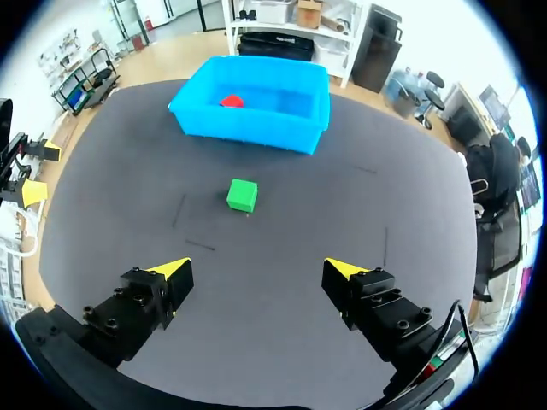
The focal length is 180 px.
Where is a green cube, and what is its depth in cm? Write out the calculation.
Pixel: (241, 195)
Edges: (238, 210), (245, 180)
Apparent span = sqrt((245 - 238)**2 + (210 - 180)**2) = 31 px
Physical span ~ 3.8 cm
Depth = focal length * physical span / apparent span = 180 * 3.8 / 31 = 22.1 cm
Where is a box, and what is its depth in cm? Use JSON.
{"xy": [249, 128], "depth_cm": 23.7}
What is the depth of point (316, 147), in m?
0.269
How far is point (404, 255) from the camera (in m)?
0.206
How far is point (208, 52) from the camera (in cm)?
165.6
